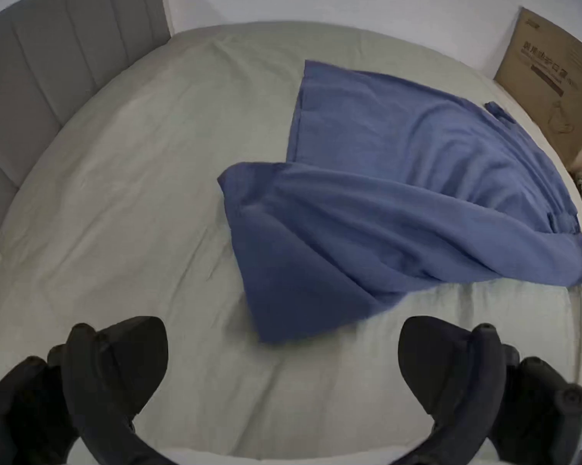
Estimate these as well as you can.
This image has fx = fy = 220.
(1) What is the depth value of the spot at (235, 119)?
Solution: 0.222 meters
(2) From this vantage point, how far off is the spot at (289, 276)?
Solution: 0.145 meters
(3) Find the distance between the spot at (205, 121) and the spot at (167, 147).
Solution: 0.056 meters
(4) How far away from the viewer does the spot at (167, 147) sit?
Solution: 0.200 meters
